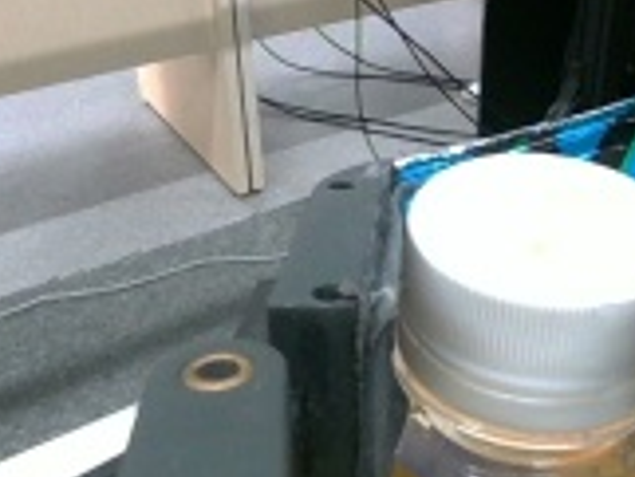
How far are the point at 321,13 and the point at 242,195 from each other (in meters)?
0.396

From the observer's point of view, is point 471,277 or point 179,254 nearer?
point 471,277

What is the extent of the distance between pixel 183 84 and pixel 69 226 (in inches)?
14.43

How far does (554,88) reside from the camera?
55.58 inches

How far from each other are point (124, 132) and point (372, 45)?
2.012ft

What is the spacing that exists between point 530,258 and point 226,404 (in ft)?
0.104

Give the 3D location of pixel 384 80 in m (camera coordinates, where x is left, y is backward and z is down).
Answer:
(-0.169, -2.108, -0.391)

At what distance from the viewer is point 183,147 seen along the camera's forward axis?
192.0 cm

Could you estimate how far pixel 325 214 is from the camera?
93mm

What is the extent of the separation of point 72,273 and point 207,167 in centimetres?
39.4

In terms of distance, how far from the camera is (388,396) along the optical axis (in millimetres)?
82

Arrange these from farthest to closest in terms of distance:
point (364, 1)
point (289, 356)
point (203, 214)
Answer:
point (203, 214)
point (364, 1)
point (289, 356)

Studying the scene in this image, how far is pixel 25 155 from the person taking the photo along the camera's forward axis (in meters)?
1.922

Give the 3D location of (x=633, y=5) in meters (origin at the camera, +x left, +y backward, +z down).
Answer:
(-0.498, -1.278, -0.368)

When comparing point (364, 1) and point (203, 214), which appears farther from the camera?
point (203, 214)

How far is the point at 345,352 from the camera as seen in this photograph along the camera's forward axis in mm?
77

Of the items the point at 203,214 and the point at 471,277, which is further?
the point at 203,214

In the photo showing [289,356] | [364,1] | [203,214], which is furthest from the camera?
[203,214]

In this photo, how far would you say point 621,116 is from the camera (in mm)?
221

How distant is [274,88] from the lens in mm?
2116

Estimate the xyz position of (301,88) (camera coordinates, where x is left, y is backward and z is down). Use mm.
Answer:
(33, -2111, -368)

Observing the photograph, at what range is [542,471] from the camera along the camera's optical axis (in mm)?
83
